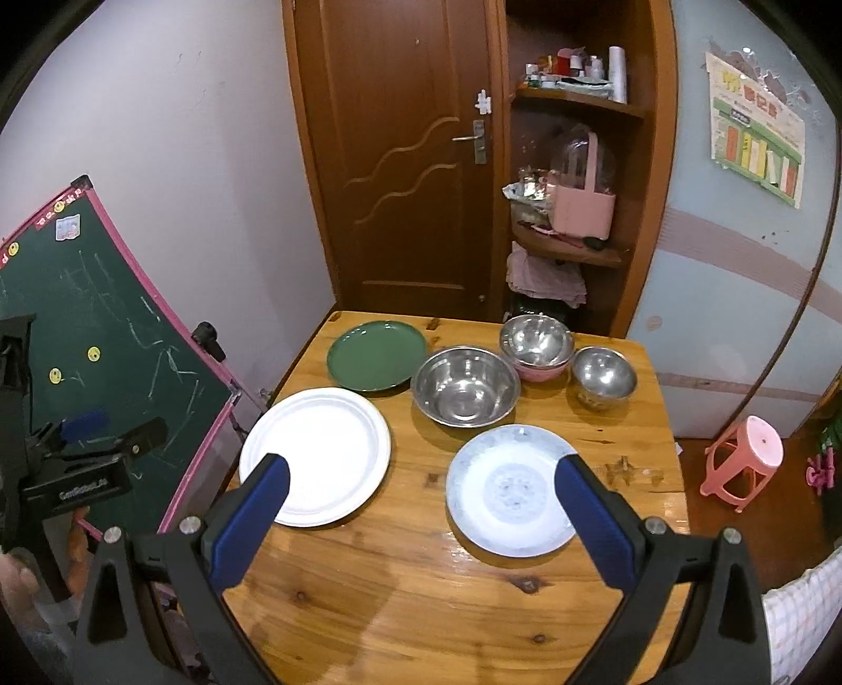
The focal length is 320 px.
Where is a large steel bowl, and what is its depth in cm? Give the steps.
Pixel: (466, 386)
Endpoints: (411, 387), (520, 387)
Size in the image = 520 - 411 = 109 px
Real size ≈ 15.3 cm
Distance = focal length × real size / size in the image = 320 × 15.3 / 109 = 44.9 cm
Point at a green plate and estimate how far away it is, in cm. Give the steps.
Pixel: (378, 355)
Endpoints: (327, 363), (426, 348)
Size in the image = √((426 - 327)² + (363 - 348)²) = 100 px
Real size ≈ 17.6 cm
Distance = focal length × real size / size in the image = 320 × 17.6 / 100 = 56.3 cm
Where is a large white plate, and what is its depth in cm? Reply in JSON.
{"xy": [334, 441], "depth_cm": 44.7}
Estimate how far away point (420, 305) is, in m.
1.70
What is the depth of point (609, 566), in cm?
6.6
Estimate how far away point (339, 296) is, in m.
1.78
